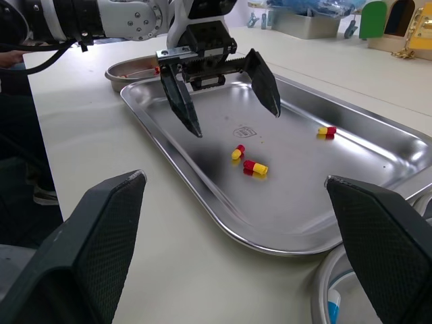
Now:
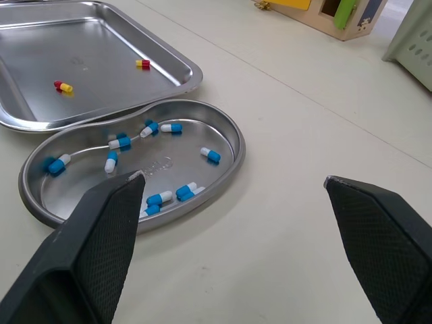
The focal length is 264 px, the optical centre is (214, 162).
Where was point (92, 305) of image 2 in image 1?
on the gripper
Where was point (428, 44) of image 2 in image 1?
out of view
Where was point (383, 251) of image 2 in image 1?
on the gripper
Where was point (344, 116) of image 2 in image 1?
out of view
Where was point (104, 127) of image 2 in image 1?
hidden
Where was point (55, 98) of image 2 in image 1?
[250, 185]
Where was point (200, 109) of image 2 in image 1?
out of view
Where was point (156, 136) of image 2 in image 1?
hidden
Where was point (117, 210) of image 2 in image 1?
on the gripper
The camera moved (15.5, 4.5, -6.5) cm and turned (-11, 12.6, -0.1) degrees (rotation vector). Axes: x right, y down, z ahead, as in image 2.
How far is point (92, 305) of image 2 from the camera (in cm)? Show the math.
Match in image 1: it moves with the camera, so can't triangulate
Depth: about 6.0 cm
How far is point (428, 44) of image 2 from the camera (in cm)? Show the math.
Match in image 1: out of view, so can't triangulate
Depth: about 38.7 cm
